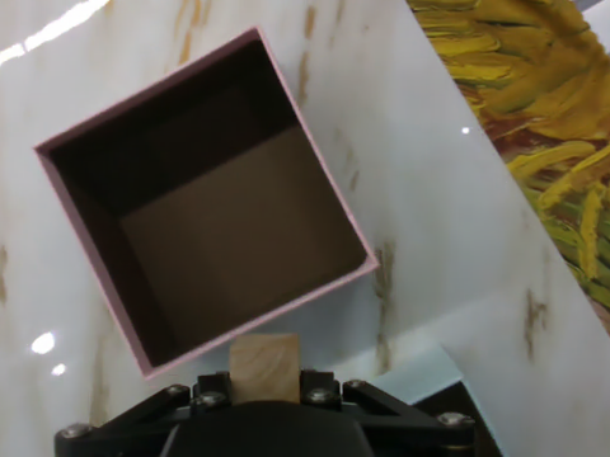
estimated depth of pixel [61, 311]: 15 inches
pixel [37, 319] distance from viewpoint: 15 inches
range to pixel [561, 432]: 15 inches
camera-to-pixel [318, 269] distance: 15 inches
Euclidean distance pixel [318, 269] to pixel [445, 109]: 5 inches
